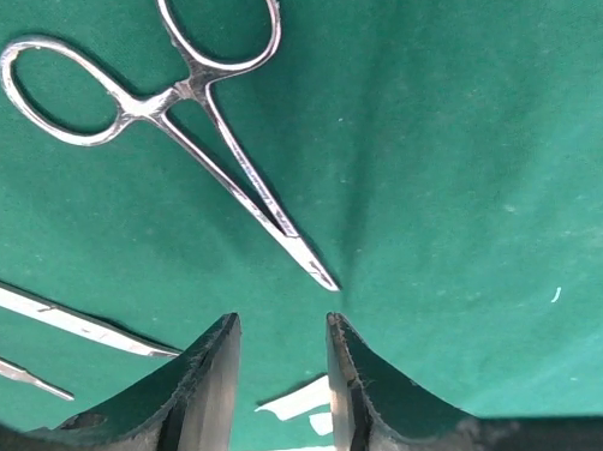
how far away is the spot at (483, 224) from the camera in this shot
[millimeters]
In this image, the depth of the spot at (483, 224) is roughly 153 millimeters.
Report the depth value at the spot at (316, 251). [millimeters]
In camera coordinates, the spot at (316, 251) has a depth of 158 millimeters.
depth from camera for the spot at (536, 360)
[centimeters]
Looking through the camera, the spot at (536, 360) is about 23.2 centimeters away.
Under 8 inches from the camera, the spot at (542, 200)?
yes
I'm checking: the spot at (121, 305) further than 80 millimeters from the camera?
yes
